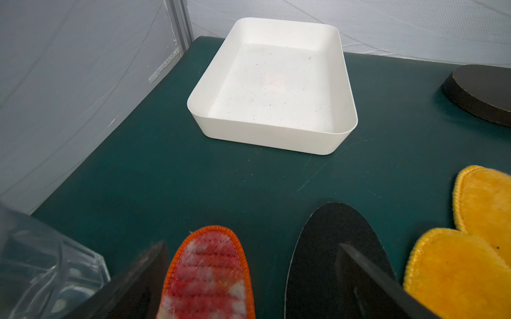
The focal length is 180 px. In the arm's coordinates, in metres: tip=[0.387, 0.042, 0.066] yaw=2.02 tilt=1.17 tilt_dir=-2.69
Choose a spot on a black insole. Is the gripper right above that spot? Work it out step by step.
Black insole: pixel (336, 225)
Going straight down, the gripper lands at: (254, 274)
Error right in the picture ≈ 0.072 m
Error up in the picture ≈ 0.033 m
Picture right, in the arm's axes = (cos(yaw), sin(yaw)) = (cos(2.02), sin(2.02)) = (-0.434, 0.901)
Picture up, in the arm's axes = (-sin(yaw), cos(yaw)) = (-0.901, -0.434)
Move = error right × picture right + error up × picture up = 0.072 × (-0.434, 0.901) + 0.033 × (-0.901, -0.434) = (-0.061, 0.051) m
New position = tip + move = (0.387, 0.042) + (-0.061, 0.051) = (0.326, 0.093) m
Length of the move = √((-0.061)² + 0.051²) = 0.080 m
Lined up (within 0.02 m)? 0.080 ≥ 0.02, so no
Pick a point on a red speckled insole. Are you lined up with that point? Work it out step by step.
Red speckled insole: pixel (206, 287)
Going straight down, the gripper lands at: (254, 274)
Error right in the picture ≈ -0.034 m
Error up in the picture ≈ -0.008 m
Picture right, in the arm's axes = (cos(yaw), sin(yaw)) = (cos(2.02), sin(2.02)) = (-0.434, 0.901)
Picture up, in the arm's axes = (-sin(yaw), cos(yaw)) = (-0.901, -0.434)
Move = error right × picture right + error up × picture up = -0.034 × (-0.434, 0.901) + (-0.008) × (-0.901, -0.434) = (0.022, -0.027) m
New position = tip + move = (0.387, 0.042) + (0.022, -0.027) = (0.409, 0.015) m
Length of the move = √(0.022² + (-0.027)²) = 0.035 m
Lined up (within 0.02 m)? 0.035 ≥ 0.02, so no
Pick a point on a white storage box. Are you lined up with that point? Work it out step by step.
White storage box: pixel (272, 96)
Going straight down, the gripper lands at: (254, 274)
Error right in the picture ≈ 0.030 m
Error up in the picture ≈ 0.215 m
Picture right, in the arm's axes = (cos(yaw), sin(yaw)) = (cos(2.02), sin(2.02)) = (-0.434, 0.901)
Picture up, in the arm's axes = (-sin(yaw), cos(yaw)) = (-0.901, -0.434)
Move = error right × picture right + error up × picture up = 0.030 × (-0.434, 0.901) + 0.215 × (-0.901, -0.434) = (-0.207, -0.066) m
New position = tip + move = (0.387, 0.042) + (-0.207, -0.066) = (0.180, -0.024) m
Length of the move = √((-0.207)² + (-0.066)²) = 0.217 m
Lined up (within 0.02 m)? 0.217 ≥ 0.02, so no
